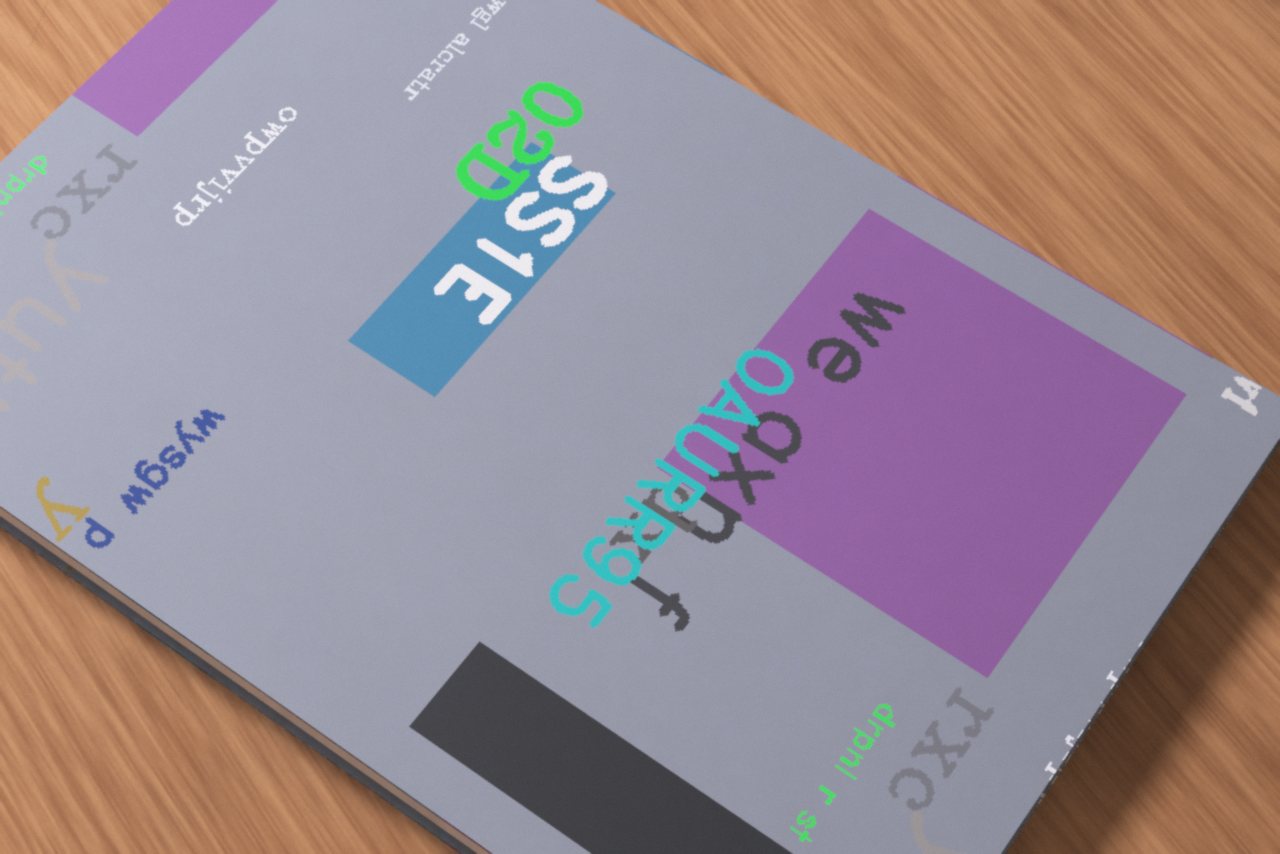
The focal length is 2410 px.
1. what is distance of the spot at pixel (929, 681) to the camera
403mm.
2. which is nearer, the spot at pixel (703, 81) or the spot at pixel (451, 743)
The spot at pixel (451, 743).
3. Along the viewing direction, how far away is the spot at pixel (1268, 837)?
404mm.
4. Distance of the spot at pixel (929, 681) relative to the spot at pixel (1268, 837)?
63mm.
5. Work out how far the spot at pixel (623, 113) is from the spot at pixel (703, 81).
17mm.
